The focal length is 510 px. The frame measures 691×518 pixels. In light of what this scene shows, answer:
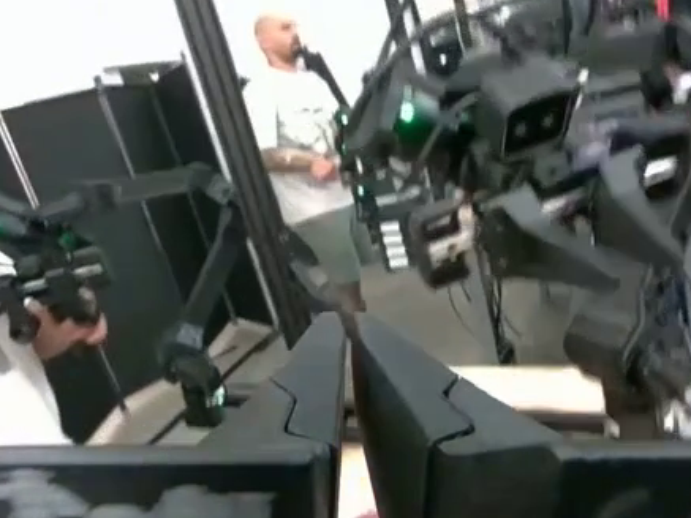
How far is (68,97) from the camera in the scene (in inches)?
102.72

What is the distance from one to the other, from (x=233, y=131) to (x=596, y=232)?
403mm

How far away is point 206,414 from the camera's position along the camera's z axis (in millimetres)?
813

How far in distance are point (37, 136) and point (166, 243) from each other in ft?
2.98

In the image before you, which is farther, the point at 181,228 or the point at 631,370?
the point at 181,228

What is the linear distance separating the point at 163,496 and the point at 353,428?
70.6 cm

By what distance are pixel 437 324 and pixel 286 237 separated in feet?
4.91

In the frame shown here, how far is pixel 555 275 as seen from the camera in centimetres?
29.8

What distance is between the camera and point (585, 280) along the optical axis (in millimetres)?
281

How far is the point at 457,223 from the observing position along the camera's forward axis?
31.8cm

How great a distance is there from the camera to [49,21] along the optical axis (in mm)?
2937

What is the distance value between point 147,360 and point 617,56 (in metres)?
2.90

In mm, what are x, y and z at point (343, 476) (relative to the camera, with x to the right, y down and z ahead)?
(-3, 265, 632)

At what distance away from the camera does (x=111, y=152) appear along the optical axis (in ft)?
9.12

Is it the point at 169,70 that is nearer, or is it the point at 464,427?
the point at 464,427

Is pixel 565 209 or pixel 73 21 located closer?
pixel 565 209

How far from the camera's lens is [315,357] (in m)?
0.08

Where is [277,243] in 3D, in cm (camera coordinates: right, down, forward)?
(-8.2, -1.8, 61.5)

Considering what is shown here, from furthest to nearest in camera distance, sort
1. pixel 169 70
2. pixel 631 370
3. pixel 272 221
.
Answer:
pixel 169 70, pixel 272 221, pixel 631 370

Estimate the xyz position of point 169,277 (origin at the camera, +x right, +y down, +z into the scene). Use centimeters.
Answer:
(-106.3, 11.0, 304.5)

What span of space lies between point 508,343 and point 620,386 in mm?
1285

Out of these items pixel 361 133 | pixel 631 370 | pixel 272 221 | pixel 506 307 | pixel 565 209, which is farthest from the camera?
pixel 506 307

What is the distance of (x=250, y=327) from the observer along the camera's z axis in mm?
3474
